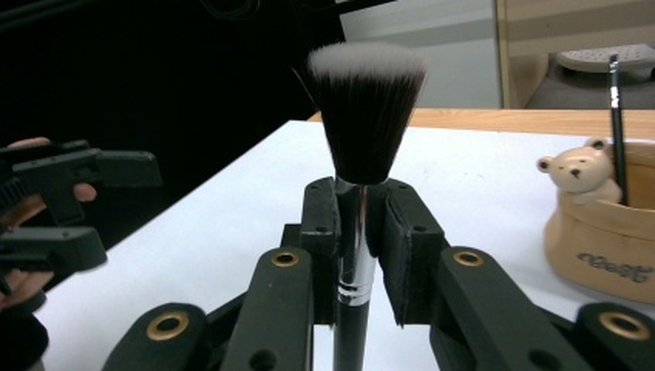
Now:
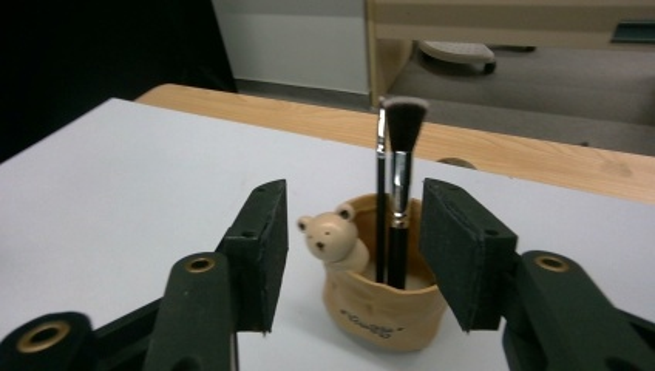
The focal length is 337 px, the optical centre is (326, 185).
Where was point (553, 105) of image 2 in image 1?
out of view
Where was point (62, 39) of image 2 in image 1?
[234, 90]
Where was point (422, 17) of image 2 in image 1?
[565, 27]
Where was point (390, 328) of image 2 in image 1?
[648, 267]
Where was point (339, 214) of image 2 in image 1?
[591, 145]
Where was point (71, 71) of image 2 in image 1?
[239, 115]
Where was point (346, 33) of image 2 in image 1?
[475, 56]
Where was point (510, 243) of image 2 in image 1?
on the gripper
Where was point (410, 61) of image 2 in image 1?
[546, 78]
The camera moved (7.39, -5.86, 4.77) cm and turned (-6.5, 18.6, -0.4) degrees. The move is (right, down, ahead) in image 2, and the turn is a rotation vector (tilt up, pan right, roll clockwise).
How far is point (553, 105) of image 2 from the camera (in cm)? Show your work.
Match in image 1: out of view, so can't triangulate
Depth ≈ 142.1 cm
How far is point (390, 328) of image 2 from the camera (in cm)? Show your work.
Match in image 1: (648, 267)
Lens distortion: small
Corrected for the turn = (648, 267) rotated by (6.5, -18.6, 0.4) degrees = (480, 216)
Parallax in y = 216 − 328 = -112 px
Pixels from centre = 216 − 185 = 31 px
Depth = (focal length × move down − pixels from centre × move ahead) / parallax = (337 × (-5.86) − 31 × 4.77) / (-112) = (-1974.82 − 147.87) / (-112) = -2122.69 / (-112) = 19.0 cm
